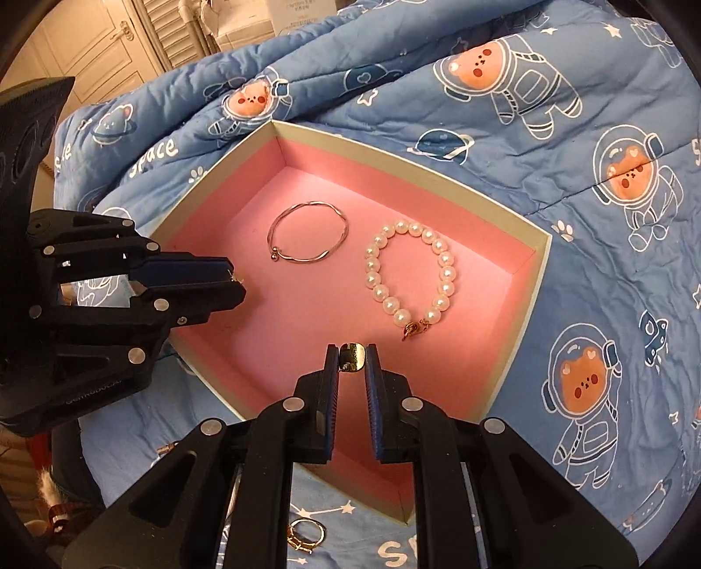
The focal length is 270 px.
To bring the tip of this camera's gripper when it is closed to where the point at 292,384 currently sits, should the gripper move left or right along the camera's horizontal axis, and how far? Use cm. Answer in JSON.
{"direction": "left", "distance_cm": 3.3}

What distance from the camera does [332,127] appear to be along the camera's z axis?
22.3 cm

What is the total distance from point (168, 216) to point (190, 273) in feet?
0.157

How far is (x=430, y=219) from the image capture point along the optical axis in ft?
0.533

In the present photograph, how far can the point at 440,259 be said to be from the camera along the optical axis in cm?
15.8

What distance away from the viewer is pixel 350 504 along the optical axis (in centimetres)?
10.9

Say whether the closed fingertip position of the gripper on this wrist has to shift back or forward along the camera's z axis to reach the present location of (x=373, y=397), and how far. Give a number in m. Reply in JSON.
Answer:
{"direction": "back", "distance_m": 0.043}

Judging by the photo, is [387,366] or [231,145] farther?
[231,145]

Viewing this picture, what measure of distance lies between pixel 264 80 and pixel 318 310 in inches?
8.49

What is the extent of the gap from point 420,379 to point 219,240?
0.550 ft

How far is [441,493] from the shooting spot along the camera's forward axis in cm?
4.4

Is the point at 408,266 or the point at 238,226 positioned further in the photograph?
the point at 238,226

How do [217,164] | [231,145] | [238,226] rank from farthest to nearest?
[231,145] → [238,226] → [217,164]

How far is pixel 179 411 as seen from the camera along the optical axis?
0.443 feet

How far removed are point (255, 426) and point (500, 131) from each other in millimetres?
239

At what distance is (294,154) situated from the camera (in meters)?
0.190

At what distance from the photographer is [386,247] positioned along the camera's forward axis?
168mm

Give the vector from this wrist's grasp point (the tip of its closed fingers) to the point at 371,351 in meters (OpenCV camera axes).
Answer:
(0.008, -0.006, -0.015)

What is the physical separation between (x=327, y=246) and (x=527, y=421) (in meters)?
0.166

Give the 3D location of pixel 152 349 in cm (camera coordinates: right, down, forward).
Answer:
(-7.6, 2.6, 8.1)

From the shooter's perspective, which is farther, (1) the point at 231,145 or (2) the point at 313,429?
(1) the point at 231,145

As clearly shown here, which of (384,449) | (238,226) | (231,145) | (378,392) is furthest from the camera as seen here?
(231,145)

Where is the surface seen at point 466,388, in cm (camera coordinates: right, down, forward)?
(6.1, 5.6, 12.4)

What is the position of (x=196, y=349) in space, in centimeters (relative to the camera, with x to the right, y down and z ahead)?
(-8.5, 3.7, 12.9)

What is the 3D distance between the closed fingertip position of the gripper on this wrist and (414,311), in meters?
0.045

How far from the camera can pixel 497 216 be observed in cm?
12.4

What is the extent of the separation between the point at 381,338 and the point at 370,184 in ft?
0.323
